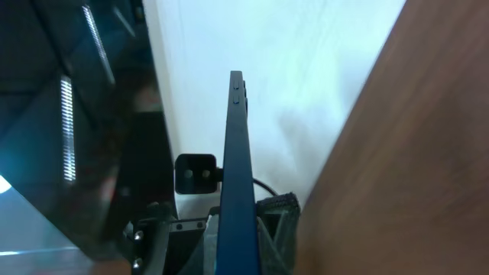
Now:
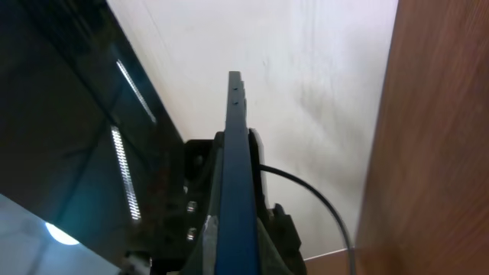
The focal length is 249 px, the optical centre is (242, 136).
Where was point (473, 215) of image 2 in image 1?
[379, 236]
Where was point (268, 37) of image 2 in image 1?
[272, 64]
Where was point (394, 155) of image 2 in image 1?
[337, 180]
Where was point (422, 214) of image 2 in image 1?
[345, 229]
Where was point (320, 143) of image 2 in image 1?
[283, 156]
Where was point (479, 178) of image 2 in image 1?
[390, 212]
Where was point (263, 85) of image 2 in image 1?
[254, 98]
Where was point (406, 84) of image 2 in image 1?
[362, 130]
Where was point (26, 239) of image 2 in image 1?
out of view
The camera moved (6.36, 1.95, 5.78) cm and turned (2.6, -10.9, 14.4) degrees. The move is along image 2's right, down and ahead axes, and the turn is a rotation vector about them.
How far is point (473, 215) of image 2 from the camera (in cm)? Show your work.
Match in image 1: (379, 236)
Lens distortion: small
Without the rotation = (379, 236) rotated by (-2.6, 10.9, -14.4) degrees = (479, 215)
Parallax in x = 479 - 473 = 6 px, too small to triangulate
Depth ≈ 31.6 cm
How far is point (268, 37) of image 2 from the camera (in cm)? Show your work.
Match in image 1: (272, 64)
Lens distortion: small
Without the rotation = (272, 64) rotated by (-2.6, 10.9, -14.4) degrees = (302, 62)
Parallax in x = 302 - 268 = 34 px
Pixels from centre = 302 - 242 = 60 px
Depth = (focal length · move right - pixels from centre · move ahead) / parallax = (249 · 6.36 - 60 · 5.78) / 34 = (1583.64 - 346.8) / 34 = 1236.84 / 34 = 36.4 cm
